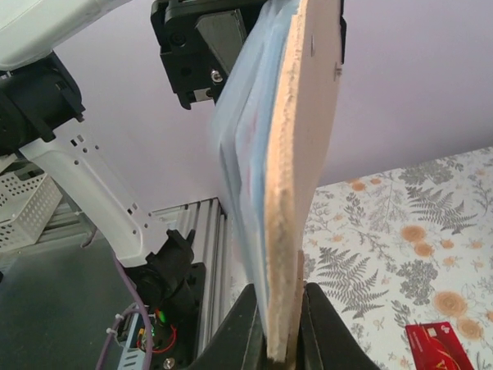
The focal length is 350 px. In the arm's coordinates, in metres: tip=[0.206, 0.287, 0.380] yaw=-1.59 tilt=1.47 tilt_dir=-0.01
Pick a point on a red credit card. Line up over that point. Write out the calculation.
Red credit card: pixel (438, 353)
Where the gripper would land: below the image
Gap right in the image ≈ 0.125 m
Gap up in the image ≈ 0.197 m
Image right, in the arm's axes = (cos(yaw), sin(yaw)) = (cos(-1.59), sin(-1.59)) = (-0.019, -1.000)
Image up, in the arm's axes = (-sin(yaw), cos(yaw)) = (1.000, -0.019)
Move = gap right × image right + gap up × image up = 0.125 × (-0.019, -1.000) + 0.197 × (1.000, -0.019) = (0.195, -0.129) m
New position = tip + move = (0.206, 0.287) + (0.195, -0.129) = (0.401, 0.158) m
Length of the move = √(0.195² + (-0.129)²) = 0.234 m
Lined up to begin with (within 0.02 m)? 0.234 ≥ 0.02, so no
